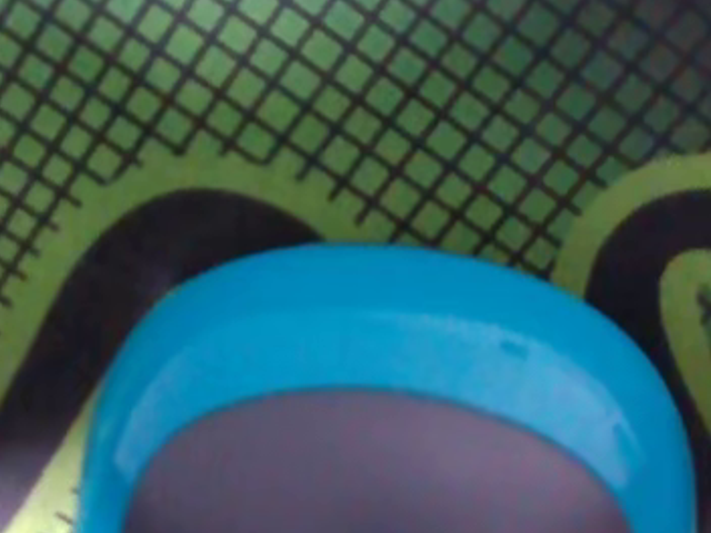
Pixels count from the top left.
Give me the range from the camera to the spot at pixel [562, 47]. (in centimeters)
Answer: Around 11.4cm.
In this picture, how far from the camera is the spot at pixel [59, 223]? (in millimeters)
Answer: 123mm or so.
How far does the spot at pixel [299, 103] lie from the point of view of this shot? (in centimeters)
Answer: Maybe 11.7cm.
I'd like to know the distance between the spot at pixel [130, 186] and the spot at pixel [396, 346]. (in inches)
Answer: Approximately 1.4in.
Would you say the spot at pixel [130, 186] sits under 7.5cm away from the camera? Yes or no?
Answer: no
